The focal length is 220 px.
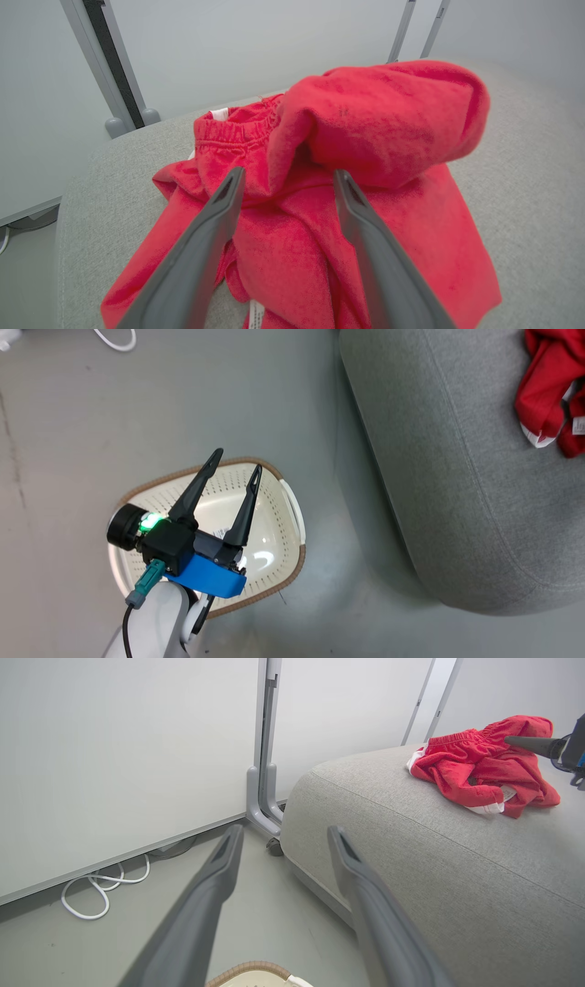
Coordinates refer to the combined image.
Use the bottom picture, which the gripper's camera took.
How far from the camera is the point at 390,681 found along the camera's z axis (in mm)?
990

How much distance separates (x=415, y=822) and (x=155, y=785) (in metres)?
0.550

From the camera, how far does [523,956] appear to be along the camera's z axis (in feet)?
0.794

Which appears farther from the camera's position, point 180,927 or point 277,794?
point 277,794

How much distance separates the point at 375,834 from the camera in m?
0.359

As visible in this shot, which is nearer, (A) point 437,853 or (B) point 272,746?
(A) point 437,853

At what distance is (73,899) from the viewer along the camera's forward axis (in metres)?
0.497

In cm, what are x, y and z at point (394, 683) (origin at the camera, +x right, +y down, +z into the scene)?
(47.3, -62.3, 102.2)

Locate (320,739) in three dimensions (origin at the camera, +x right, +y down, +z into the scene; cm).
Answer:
(10.4, -29.8, 86.1)

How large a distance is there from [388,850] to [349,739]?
0.770 metres

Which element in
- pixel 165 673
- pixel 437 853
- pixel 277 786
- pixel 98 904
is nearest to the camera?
pixel 437 853

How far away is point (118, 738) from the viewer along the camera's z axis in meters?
0.428

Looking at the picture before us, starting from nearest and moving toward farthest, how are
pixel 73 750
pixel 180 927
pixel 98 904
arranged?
1. pixel 180 927
2. pixel 73 750
3. pixel 98 904

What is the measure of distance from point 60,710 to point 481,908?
2.298 ft

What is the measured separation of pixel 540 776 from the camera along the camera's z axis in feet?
1.013

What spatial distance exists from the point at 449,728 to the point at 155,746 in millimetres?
1390

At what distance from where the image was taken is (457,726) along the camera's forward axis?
1.153m

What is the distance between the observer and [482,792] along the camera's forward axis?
30.3 centimetres

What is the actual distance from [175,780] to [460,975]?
66.5 centimetres

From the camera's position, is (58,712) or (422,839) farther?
(58,712)

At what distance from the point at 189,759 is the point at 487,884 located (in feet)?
2.024

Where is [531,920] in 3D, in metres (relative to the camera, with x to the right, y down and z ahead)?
(0.271, 0.118, 0.238)

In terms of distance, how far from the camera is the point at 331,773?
0.454 metres
